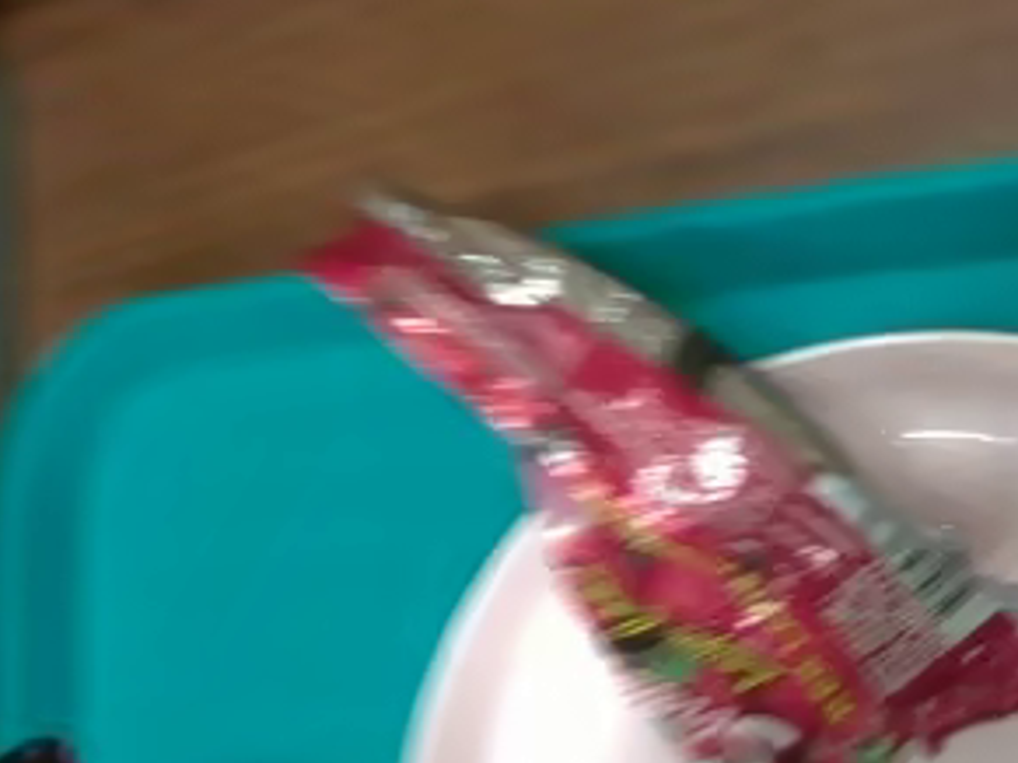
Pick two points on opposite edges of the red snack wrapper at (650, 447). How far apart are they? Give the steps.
Actual size ≈ 12.6 cm
Endpoints: (429, 210), (930, 747)
Size in pixels = √((930 - 429)² + (747 - 210)²) = 734 px
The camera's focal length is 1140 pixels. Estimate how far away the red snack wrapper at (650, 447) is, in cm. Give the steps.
Depth = focal length · actual size / size in pixels = 1140 · 12.6 / 734 = 19.6 cm
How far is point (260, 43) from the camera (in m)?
0.27
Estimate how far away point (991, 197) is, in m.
0.19
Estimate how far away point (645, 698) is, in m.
0.19
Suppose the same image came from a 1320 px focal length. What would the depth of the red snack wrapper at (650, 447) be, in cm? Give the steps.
Depth = focal length · actual size / size in pixels = 1320 · 12.6 / 734 = 22.7 cm
